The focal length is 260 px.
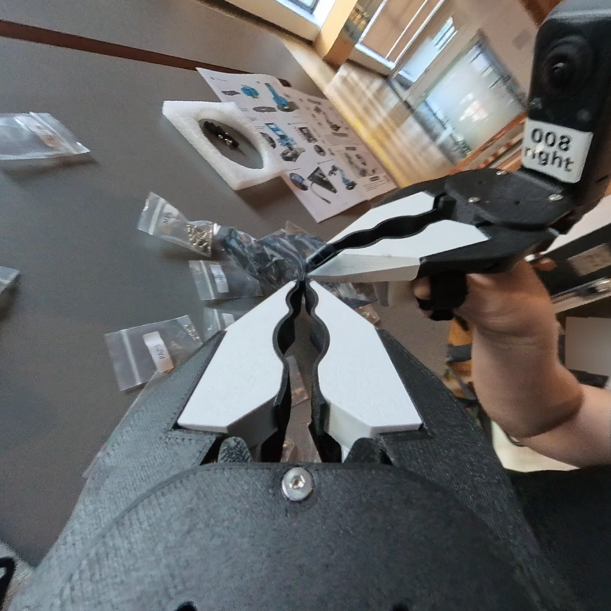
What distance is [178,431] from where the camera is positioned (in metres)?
0.064

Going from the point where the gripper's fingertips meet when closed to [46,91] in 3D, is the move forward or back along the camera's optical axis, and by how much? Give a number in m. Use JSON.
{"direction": "forward", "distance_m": 0.066}

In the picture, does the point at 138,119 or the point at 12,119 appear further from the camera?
the point at 138,119

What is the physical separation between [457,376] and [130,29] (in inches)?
106.15

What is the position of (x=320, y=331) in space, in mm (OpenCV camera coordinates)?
(6, 10, 98)

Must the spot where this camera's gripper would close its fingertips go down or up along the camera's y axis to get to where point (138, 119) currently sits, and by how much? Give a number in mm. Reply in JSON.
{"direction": "up", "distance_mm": 178}

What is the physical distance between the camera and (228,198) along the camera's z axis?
11.43 inches

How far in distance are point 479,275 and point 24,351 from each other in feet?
0.949

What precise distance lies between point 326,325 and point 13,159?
0.256m

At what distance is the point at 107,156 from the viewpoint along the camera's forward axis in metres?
0.226

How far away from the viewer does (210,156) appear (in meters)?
0.292

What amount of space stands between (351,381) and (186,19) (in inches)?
24.68

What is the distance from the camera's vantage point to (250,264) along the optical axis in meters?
0.170

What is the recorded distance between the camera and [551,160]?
15.0cm

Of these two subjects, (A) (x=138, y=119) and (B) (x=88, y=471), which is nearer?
(B) (x=88, y=471)

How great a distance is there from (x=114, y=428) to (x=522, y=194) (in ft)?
0.929

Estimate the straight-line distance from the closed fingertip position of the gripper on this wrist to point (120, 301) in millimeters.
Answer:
135

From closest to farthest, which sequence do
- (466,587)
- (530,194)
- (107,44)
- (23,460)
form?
(466,587), (23,460), (530,194), (107,44)

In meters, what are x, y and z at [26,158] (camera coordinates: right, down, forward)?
(-0.203, -0.107, 0.186)

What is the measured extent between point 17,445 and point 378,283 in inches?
8.33

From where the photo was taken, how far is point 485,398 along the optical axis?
1.031 feet

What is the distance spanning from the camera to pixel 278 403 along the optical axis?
0.071 m

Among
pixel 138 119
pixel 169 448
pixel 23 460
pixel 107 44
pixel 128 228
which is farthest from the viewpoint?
pixel 107 44

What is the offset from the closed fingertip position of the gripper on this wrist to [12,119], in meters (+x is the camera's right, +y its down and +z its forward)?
(-0.217, -0.123, 0.037)

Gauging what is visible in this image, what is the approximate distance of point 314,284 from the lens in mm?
126

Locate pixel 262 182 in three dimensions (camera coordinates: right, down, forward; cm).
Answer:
(-5.7, -16.3, 33.8)

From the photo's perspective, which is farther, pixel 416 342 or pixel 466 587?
pixel 416 342
